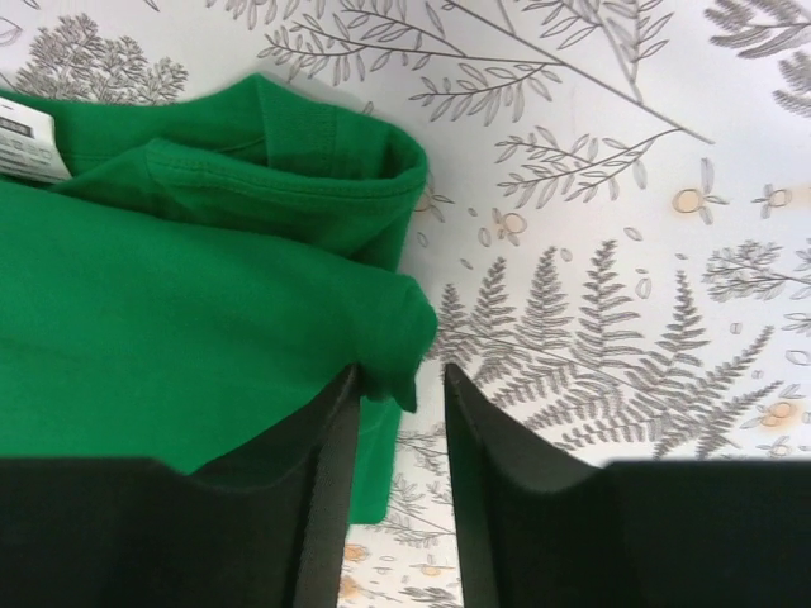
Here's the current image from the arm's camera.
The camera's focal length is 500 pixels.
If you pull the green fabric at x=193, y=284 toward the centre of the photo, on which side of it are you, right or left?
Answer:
right
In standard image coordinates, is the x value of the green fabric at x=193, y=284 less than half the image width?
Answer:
yes
